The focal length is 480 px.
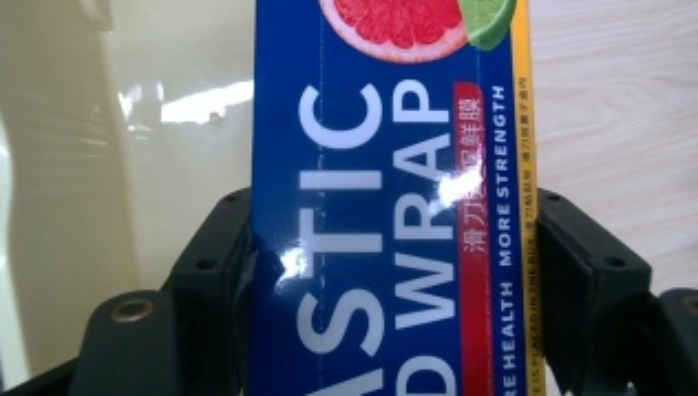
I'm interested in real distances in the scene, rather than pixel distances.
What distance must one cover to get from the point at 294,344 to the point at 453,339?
28mm

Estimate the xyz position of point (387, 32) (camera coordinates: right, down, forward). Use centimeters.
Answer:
(0.7, -3.1, 9.1)

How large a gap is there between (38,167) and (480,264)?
0.724ft

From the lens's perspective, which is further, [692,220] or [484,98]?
[692,220]

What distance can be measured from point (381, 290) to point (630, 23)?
0.427 m

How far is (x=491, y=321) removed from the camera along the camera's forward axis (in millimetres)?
85

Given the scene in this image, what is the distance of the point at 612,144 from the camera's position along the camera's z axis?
0.407 meters

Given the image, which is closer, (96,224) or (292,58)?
(292,58)

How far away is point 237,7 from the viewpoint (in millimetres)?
348

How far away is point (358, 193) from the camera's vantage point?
87 millimetres

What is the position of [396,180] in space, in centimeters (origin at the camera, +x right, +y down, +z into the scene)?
(0.9, -0.3, 8.7)

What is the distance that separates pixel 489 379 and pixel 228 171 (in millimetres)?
296

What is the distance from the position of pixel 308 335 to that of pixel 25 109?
0.687 feet

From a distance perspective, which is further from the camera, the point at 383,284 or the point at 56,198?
the point at 56,198

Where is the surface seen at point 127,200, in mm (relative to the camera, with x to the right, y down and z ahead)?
(-156, 2, 334)

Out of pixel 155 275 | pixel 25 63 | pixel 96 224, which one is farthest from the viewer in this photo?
pixel 155 275

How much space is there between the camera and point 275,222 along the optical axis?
8.6 cm

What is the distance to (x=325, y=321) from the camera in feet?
0.276

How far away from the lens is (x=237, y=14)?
348mm

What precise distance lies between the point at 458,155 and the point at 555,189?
1.138 ft

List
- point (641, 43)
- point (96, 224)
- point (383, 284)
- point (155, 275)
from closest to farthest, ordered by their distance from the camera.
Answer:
1. point (383, 284)
2. point (96, 224)
3. point (155, 275)
4. point (641, 43)

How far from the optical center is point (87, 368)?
5.6cm

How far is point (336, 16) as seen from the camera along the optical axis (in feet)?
0.298
